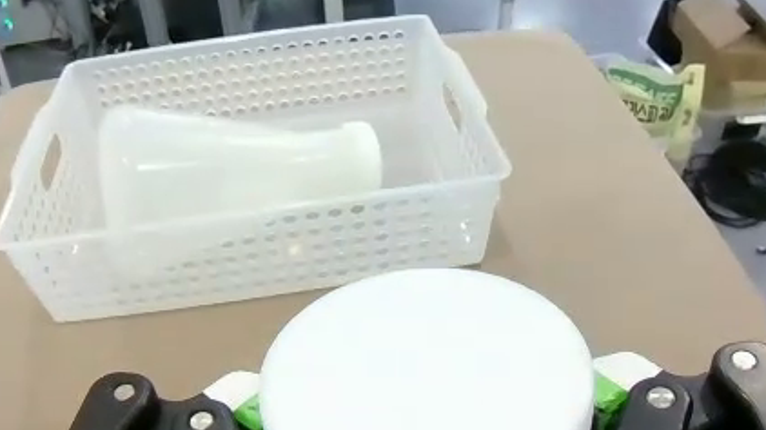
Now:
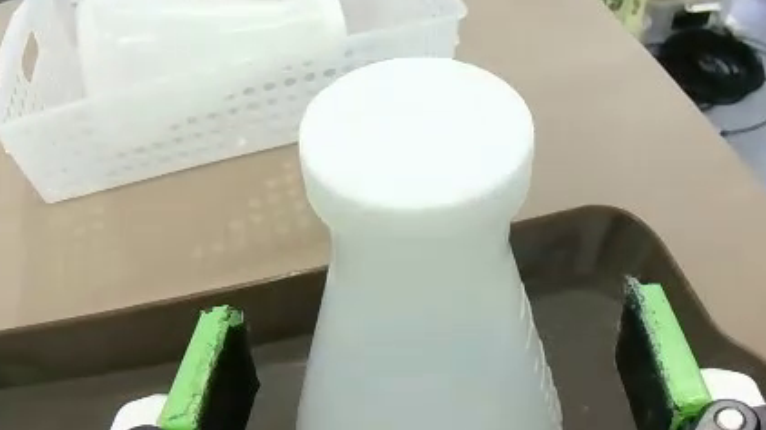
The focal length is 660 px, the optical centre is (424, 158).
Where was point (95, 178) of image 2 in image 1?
[107, 304]
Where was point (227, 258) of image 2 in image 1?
hidden
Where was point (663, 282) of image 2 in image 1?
out of view
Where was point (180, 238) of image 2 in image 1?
[189, 382]
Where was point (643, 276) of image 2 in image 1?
out of view
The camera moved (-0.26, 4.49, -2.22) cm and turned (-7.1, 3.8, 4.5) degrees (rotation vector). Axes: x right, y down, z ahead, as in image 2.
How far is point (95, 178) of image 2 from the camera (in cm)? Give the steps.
Same point in image 1: (107, 304)
Lens distortion: too large to triangulate
Depth ≈ 36.7 cm
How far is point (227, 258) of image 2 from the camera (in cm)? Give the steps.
Same point in image 1: hidden, so can't triangulate
Depth ≈ 34.1 cm
